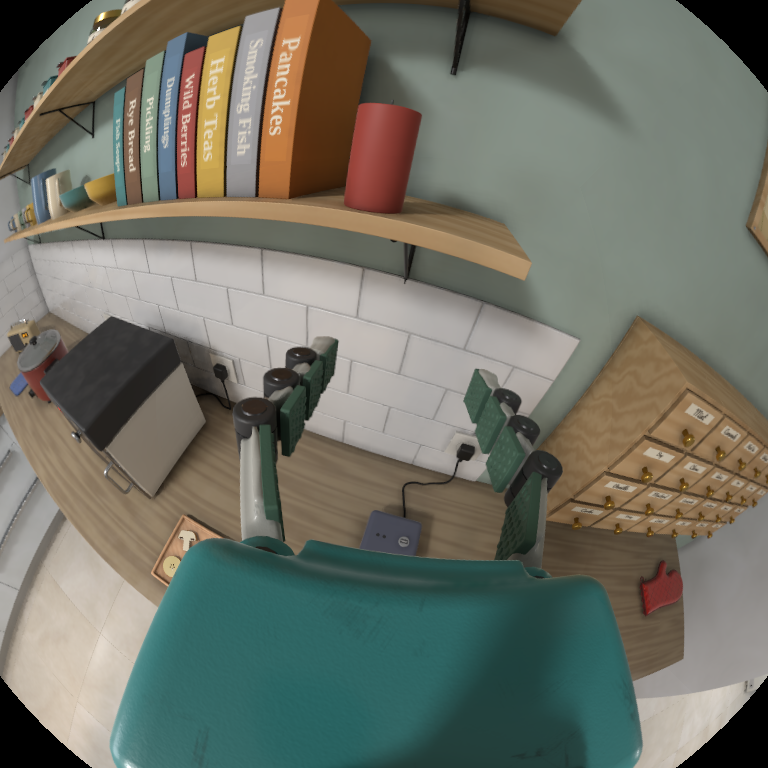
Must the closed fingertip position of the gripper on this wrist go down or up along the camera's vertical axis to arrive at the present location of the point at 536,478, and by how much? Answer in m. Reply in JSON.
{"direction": "down", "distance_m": 0.032}

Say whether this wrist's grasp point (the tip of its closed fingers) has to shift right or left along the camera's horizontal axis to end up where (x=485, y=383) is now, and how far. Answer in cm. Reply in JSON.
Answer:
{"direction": "right", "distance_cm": 4.2}

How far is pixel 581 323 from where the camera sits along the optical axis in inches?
15.93

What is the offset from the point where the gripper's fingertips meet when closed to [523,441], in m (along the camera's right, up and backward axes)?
(0.044, -0.023, 0.046)

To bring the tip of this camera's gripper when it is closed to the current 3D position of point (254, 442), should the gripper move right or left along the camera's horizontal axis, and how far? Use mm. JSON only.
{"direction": "left", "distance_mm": 48}

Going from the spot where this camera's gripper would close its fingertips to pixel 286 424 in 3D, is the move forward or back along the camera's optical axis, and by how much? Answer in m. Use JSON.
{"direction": "back", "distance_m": 0.054}

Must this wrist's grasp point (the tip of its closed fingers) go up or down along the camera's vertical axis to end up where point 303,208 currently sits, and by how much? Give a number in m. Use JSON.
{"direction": "up", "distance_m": 0.156}

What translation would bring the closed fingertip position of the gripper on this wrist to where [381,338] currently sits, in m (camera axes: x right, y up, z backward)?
(-0.015, 0.083, -0.380)

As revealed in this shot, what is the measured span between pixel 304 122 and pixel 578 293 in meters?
0.44

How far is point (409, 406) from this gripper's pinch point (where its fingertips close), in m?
0.48

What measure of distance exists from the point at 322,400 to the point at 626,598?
1106 mm

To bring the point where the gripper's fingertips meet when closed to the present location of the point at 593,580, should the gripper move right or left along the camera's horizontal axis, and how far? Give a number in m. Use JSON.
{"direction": "right", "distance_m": 0.032}

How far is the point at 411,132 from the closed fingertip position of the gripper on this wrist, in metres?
0.21

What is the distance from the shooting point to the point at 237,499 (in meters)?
0.61

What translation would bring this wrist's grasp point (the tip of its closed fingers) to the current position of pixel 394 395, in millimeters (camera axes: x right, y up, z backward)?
(12, -25, -468)

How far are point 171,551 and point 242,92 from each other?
0.82 metres

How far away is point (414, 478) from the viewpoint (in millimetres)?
747

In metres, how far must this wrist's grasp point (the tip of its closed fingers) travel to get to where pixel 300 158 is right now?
0.25

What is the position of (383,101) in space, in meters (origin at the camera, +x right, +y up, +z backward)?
(-0.001, 0.387, -0.264)

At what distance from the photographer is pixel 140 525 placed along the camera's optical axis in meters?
0.48
